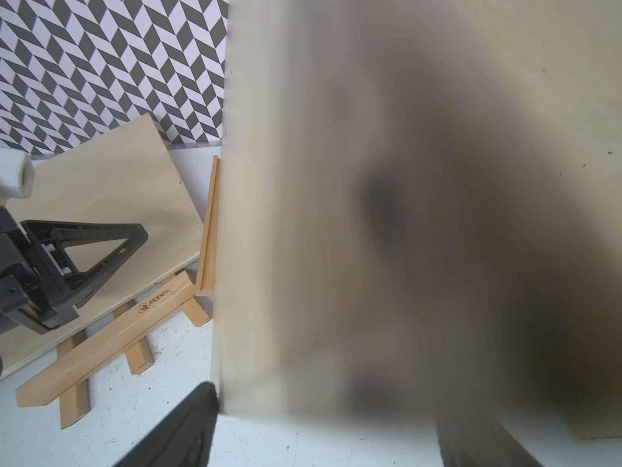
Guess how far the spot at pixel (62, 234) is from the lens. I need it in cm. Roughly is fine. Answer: 20
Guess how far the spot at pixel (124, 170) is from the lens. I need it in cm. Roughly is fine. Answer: 41
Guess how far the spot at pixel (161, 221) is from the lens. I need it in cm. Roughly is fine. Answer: 37
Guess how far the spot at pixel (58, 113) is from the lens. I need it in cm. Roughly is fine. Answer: 45
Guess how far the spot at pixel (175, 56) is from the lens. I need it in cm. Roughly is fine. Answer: 39
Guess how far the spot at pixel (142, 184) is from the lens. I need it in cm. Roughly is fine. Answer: 40
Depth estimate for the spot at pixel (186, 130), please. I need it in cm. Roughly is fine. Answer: 49
